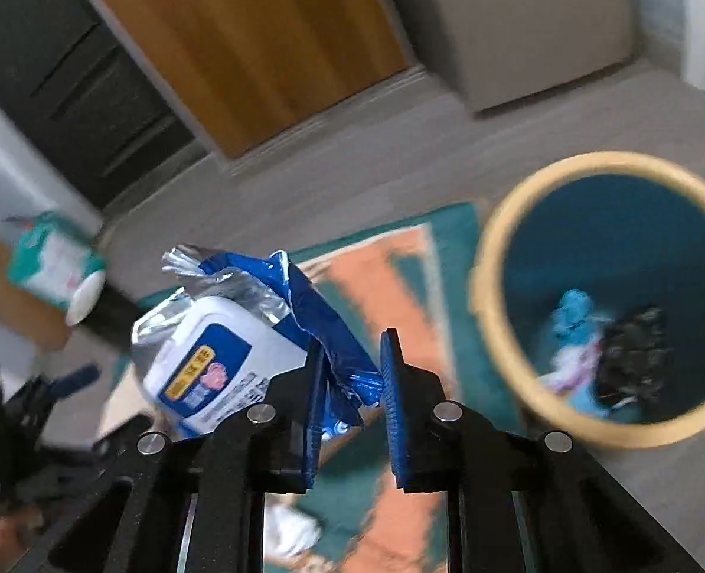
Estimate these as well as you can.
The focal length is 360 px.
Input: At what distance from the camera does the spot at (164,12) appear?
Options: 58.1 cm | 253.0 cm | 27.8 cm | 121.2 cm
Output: 58.1 cm
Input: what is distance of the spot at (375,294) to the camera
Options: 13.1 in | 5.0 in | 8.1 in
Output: 13.1 in
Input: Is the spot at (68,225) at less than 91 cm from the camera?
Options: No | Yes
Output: No
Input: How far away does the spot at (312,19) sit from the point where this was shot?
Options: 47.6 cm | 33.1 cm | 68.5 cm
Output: 68.5 cm
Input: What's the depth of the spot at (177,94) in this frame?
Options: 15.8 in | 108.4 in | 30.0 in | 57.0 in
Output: 30.0 in
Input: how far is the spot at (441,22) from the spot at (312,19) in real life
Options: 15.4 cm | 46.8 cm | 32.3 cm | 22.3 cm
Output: 32.3 cm
